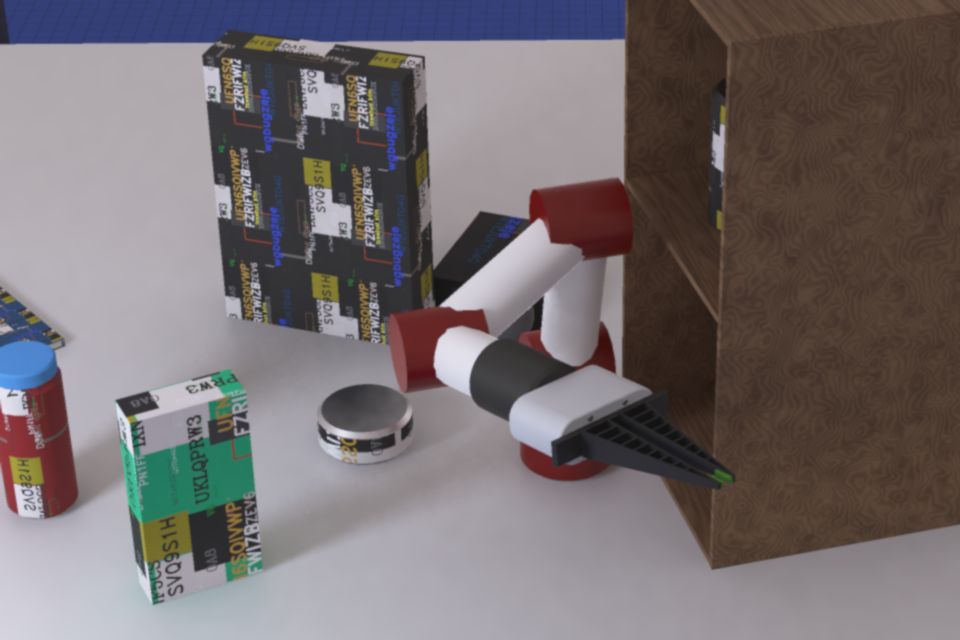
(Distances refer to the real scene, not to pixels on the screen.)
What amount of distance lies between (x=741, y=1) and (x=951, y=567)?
1.690ft

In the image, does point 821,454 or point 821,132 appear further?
point 821,454

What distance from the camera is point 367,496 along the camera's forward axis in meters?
2.005

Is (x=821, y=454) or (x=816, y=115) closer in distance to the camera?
(x=816, y=115)

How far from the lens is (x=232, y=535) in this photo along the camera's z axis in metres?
1.886

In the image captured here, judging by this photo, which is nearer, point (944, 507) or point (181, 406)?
point (181, 406)

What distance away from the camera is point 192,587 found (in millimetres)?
1893

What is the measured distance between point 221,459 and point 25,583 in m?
0.212

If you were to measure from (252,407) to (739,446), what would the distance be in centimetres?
50.2

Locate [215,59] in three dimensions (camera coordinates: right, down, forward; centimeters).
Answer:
(-24.1, -23.8, 211.0)

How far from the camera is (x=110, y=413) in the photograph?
6.968 feet

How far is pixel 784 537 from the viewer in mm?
1908

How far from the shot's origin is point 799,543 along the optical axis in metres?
1.916

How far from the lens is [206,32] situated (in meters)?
5.075

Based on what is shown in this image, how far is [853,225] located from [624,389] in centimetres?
22.6

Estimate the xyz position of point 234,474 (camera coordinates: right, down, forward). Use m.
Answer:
(-0.197, 0.124, 1.857)

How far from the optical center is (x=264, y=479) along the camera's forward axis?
2030mm

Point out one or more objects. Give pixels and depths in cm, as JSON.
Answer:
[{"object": "can", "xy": [365, 424], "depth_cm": 203.7}]
